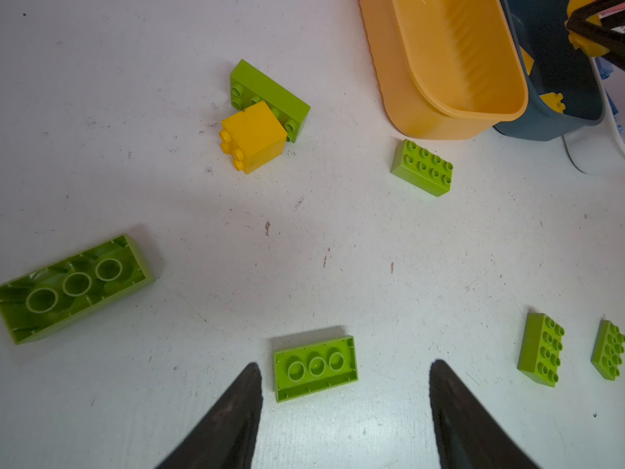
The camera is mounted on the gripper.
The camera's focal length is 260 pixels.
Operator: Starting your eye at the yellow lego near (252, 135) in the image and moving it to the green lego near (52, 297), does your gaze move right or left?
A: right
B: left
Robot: B: left
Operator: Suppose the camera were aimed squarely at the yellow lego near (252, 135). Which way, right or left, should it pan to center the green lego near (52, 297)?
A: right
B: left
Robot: B: left
